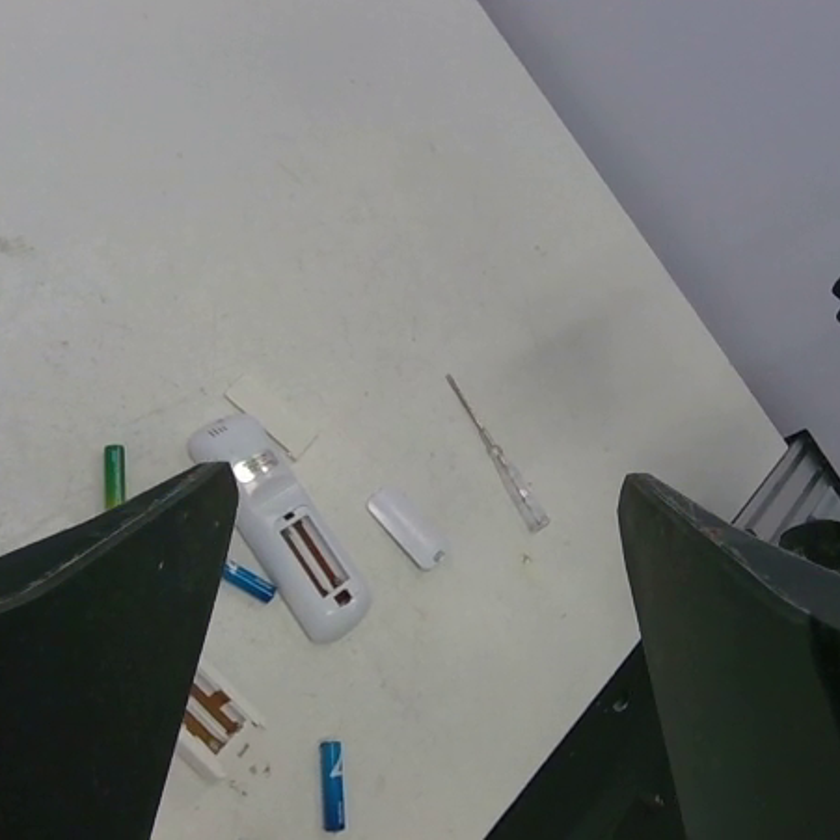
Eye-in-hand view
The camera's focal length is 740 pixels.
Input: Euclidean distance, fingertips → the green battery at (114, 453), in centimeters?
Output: 30.1
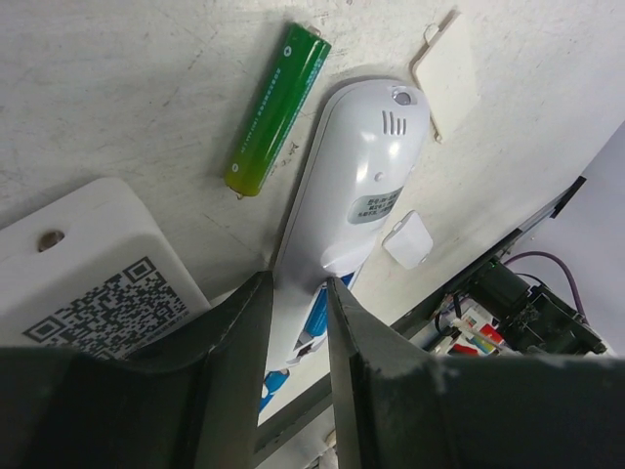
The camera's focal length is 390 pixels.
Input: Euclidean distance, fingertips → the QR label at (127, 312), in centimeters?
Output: 7.5
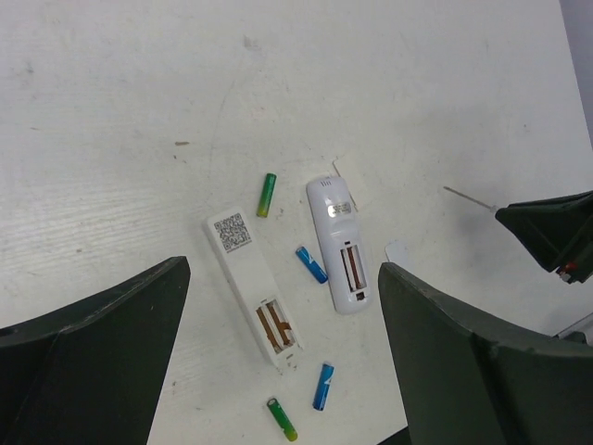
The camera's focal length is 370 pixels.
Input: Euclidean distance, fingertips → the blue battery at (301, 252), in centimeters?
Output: 21.5
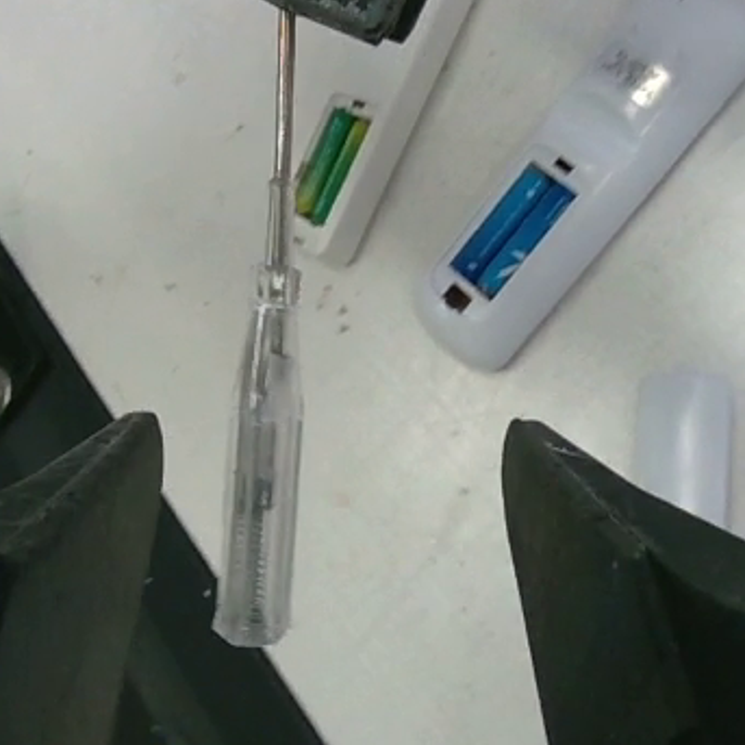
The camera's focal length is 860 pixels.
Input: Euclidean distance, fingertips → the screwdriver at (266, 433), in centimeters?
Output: 1.2
